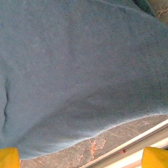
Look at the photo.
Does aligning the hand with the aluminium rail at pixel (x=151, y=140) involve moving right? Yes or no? yes
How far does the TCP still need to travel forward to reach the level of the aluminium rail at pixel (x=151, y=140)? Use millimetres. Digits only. 74
